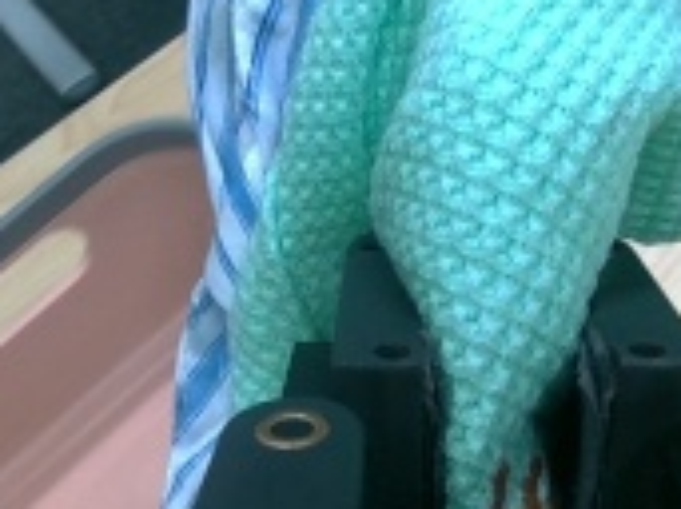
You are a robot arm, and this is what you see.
(1) Need to know if the green cloth at (535, 133) is further from the camera than the blue-and-white striped cloth at (256, 13).
Solution: No
(2) How far off is the spot at (543, 97) from whoever took this picture? In centimetres, please. Just the number.
Solution: 8.5
(3) how far away is the spot at (5, 284) from the camera in this shot
In centimetres, please. Just the number.
Solution: 29.8
